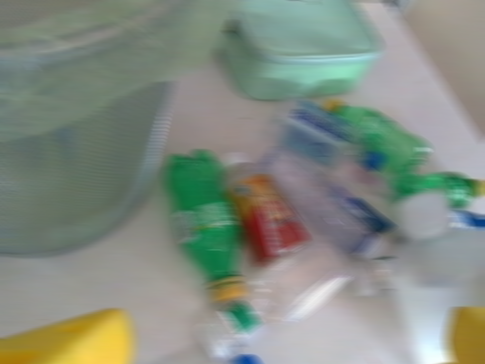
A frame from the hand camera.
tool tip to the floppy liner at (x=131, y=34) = 0.119 meters
